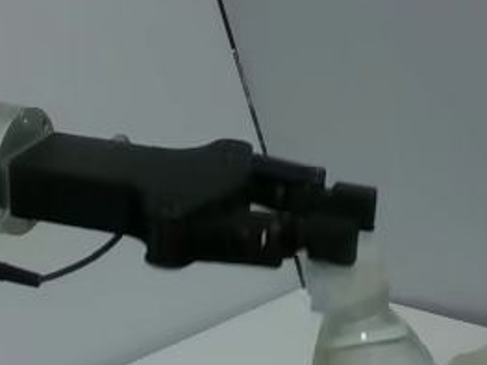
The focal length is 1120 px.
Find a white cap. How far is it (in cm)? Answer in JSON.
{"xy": [336, 288], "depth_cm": 44.3}
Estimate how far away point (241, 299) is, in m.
1.046
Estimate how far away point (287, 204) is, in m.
0.458
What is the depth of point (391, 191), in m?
0.887
